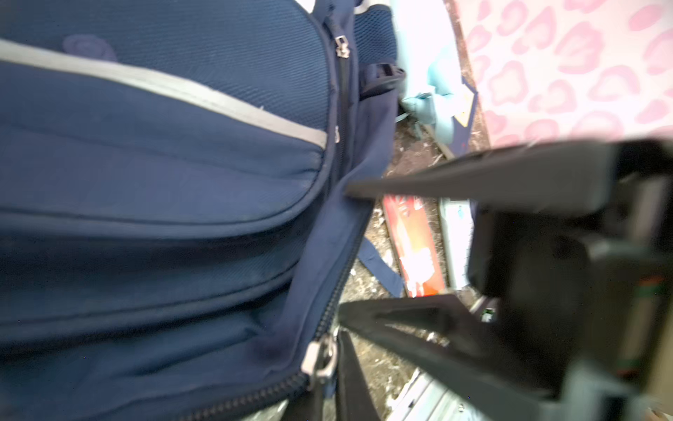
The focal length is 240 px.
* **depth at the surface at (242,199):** 9.8cm
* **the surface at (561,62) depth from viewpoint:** 48.9cm
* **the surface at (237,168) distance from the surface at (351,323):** 8.1cm
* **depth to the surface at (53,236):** 6.9cm
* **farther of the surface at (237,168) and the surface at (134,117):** the surface at (237,168)
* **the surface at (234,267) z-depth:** 10.4cm
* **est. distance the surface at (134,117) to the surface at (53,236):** 4.2cm
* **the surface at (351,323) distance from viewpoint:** 10.4cm
